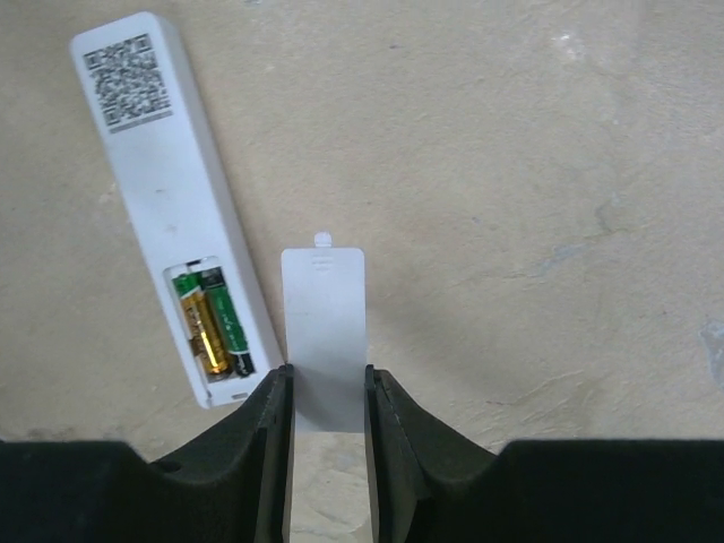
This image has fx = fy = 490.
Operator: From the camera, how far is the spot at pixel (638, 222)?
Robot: 19.3 centimeters
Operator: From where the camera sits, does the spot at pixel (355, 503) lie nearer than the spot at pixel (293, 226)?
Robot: no
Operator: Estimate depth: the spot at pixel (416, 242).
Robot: 19.9 centimeters
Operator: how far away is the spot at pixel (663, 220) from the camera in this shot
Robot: 19.2 centimeters
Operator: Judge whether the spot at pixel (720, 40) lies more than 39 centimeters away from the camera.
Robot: no
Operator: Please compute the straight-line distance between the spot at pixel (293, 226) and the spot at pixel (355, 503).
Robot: 13.4 centimeters
